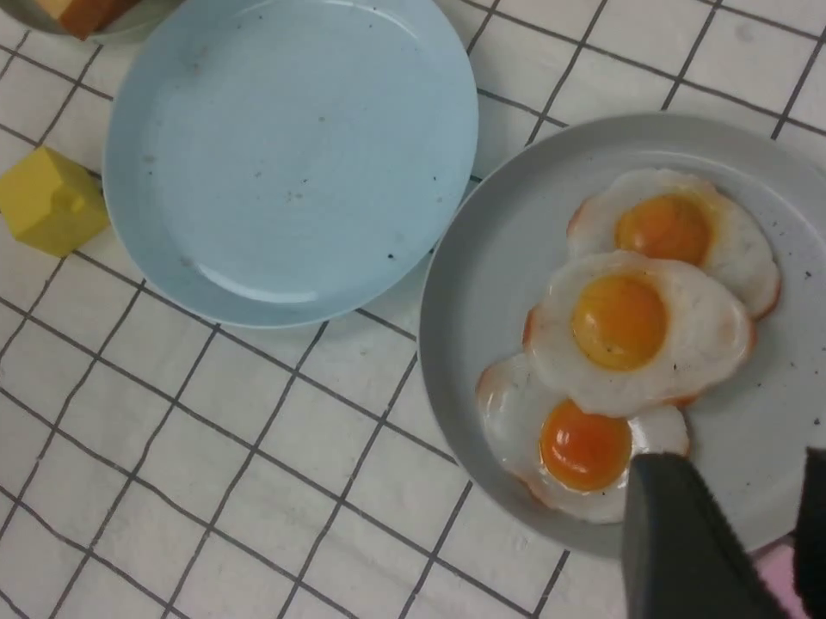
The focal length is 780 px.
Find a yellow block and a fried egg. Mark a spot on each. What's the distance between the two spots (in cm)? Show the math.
Yellow block: pixel (49, 200), depth ~ 37.5 cm
Fried egg: pixel (661, 216), depth ~ 32.9 cm
Offset in the image plane ~ 28.0 cm
Depth offset = 37.5 - 32.9 = 4.6 cm
Straight-line distance = sqrt(offset in the image plane**2 + depth offset**2) = sqrt(28.0**2 + 4.6**2) = 28.4 cm
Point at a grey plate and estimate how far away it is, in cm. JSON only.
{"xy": [803, 398], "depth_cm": 31.1}
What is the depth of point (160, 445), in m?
0.372
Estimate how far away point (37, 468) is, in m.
0.384
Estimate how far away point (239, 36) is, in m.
0.406
